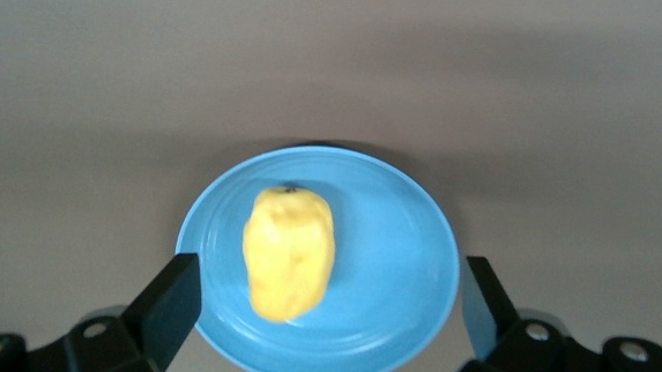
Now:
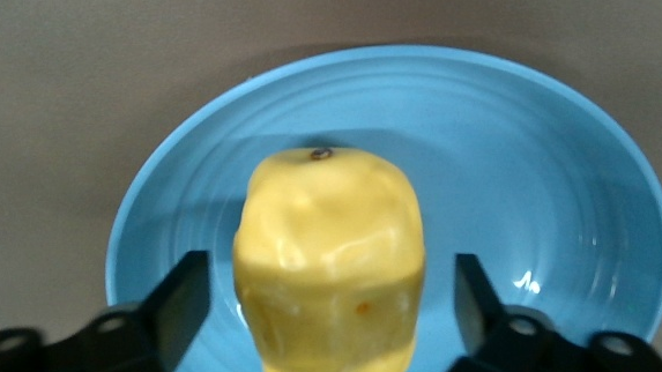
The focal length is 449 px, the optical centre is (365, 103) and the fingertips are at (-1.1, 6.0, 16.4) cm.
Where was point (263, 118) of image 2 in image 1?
[264, 170]
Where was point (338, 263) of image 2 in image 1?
[291, 238]
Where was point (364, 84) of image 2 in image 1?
[314, 159]
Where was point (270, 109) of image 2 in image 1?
[269, 166]
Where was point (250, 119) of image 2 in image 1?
[258, 169]
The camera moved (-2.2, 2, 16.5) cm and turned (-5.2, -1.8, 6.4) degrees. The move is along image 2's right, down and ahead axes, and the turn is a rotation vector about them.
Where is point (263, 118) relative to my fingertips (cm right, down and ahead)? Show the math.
Match in image 1: (264, 170)
Lens distortion: small, but the shift is too small to rely on once the turn is undone
Depth by eye ≈ 14.9 cm
Right of the camera = (x − centre x) × depth ÷ focal length = (263 − 365) × 14.9 ÷ 449 = -3.4 cm
Down from the camera = (y − centre y) × depth ÷ focal length = (118 − 103) × 14.9 ÷ 449 = 0.5 cm
From the fingertips = (right, down, depth) − fingertips = (-3.4, 0.5, 14.9) − (-1.1, 6.0, 16.4) = (-2.3, -5.5, -1.5) cm
Would closing now pinch that exact spot? no
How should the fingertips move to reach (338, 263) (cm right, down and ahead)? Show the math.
Match in image 1: (291, 238)
Lens distortion: small
With the camera's turn undone = (291, 238) rotated by (5.2, 1.8, -6.4) degrees = (320, 201)
Disparity in y = 201 − 263 = -62 px
Pixels from centre = 201 − 103 = 98 px
Depth = (focal length × move down − pixels from centre × move ahead) ÷ disparity = (449 × 2 − 98 × 16.5) ÷ (-62) = (898 − 1617) ÷ (-62) = -719 ÷ (-62) = 11.6 cm
Right of the camera = (x − centre x) × depth ÷ focal length = (338 − 365) × 11.6 ÷ 449 = -0.7 cm
Down from the camera = (y − centre y) × depth ÷ focal length = (263 − 103) × 11.6 ÷ 449 = 4.1 cm
From the fingertips = (right, down, depth) − fingertips = (-0.7, 4.1, 11.6) − (-1.1, 6.0, 16.4) = (0.4, -1.9, -4.8) cm
Would closing now pinch that exact spot? no
